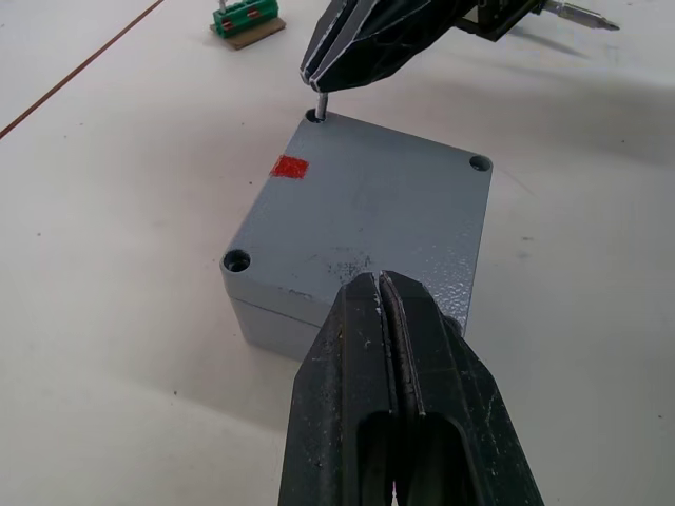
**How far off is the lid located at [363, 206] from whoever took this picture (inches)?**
5 inches

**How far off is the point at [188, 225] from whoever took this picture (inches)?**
7 inches

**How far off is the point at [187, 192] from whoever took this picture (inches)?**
8 inches

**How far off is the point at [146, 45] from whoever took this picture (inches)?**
10 inches

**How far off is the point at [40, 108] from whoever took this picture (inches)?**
9 inches

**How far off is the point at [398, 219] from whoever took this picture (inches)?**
5 inches

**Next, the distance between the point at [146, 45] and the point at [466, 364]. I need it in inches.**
11 inches

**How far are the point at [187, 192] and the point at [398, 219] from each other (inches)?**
5 inches

